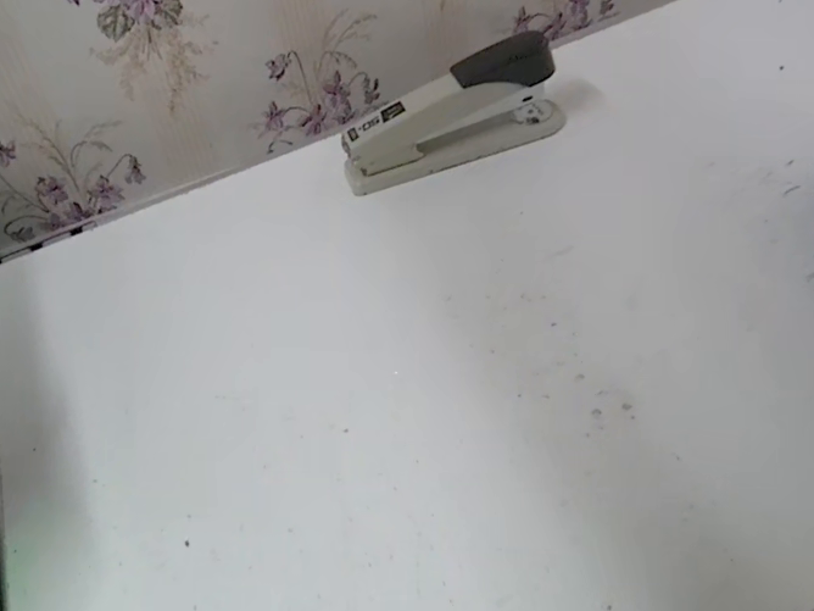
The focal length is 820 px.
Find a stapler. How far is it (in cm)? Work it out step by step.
Position in the image: (452, 131)
Edges: (342, 146), (550, 79)
Size in the image = sqrt((550 - 342)^2 + (146 - 79)^2) = 219 px
True size: about 14.3 cm
Distance = focal length * true size / size in the image = 820 * 14.3 / 219 = 53.5 cm
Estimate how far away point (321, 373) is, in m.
0.449
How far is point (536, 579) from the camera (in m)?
0.351
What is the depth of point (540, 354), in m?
0.433
